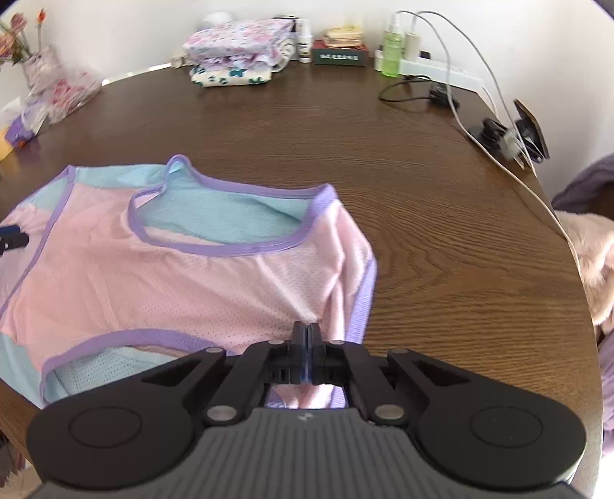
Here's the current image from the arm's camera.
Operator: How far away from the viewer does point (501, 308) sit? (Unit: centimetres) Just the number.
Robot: 18.0
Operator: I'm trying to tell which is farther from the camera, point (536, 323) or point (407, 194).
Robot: point (407, 194)
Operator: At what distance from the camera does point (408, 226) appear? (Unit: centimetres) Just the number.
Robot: 22.5
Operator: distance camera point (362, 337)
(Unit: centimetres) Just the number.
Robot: 17.1
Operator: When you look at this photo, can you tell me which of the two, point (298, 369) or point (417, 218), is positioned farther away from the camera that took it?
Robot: point (417, 218)
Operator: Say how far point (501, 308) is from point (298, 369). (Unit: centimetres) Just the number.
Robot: 17.2
